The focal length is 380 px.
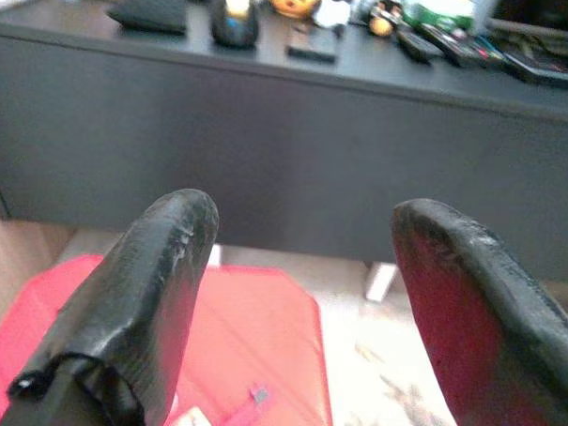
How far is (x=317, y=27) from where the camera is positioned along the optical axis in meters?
0.683

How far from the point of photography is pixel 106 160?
1.944 ft

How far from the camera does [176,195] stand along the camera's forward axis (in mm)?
87

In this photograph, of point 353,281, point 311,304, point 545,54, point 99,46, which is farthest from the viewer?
point 353,281

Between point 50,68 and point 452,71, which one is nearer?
point 50,68

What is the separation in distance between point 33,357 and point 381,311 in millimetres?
972

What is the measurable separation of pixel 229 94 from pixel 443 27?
55.7 cm

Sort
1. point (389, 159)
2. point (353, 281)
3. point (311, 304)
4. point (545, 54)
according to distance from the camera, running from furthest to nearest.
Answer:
1. point (353, 281)
2. point (545, 54)
3. point (389, 159)
4. point (311, 304)

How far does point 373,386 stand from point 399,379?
0.064 m

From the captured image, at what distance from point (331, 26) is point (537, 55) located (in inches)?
16.07

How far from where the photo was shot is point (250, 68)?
1.667 ft

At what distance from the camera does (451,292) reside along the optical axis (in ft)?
0.233

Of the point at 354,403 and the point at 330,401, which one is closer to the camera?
the point at 330,401

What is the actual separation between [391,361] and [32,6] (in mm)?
918

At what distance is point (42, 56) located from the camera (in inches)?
19.40

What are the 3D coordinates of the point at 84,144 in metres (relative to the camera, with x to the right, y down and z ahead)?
(-0.305, -0.105, 0.574)

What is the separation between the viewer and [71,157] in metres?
0.589

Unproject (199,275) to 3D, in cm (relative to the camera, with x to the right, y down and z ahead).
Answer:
(-1.9, 1.3, 8.3)

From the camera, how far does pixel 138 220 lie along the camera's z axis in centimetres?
7.4

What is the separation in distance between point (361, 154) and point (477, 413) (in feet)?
1.783

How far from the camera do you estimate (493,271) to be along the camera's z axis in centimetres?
6.3

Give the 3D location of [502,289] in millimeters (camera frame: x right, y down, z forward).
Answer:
(35, 12, 61)

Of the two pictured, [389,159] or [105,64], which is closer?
[105,64]
